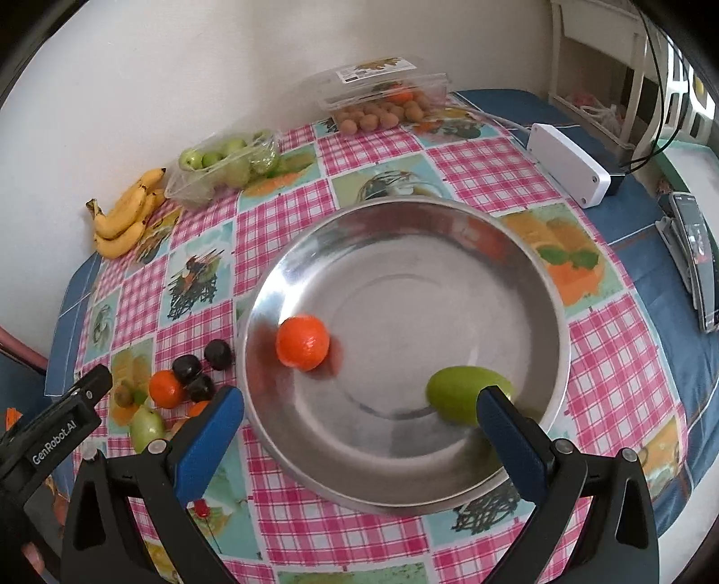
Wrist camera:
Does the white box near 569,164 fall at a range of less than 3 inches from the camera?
no
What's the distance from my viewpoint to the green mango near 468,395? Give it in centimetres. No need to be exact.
14 centimetres
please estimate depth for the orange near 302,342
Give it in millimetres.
178 millimetres
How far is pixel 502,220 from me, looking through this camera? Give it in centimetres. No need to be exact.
22 centimetres
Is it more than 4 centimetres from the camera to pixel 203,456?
yes
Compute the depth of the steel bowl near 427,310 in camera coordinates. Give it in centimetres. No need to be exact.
20 centimetres
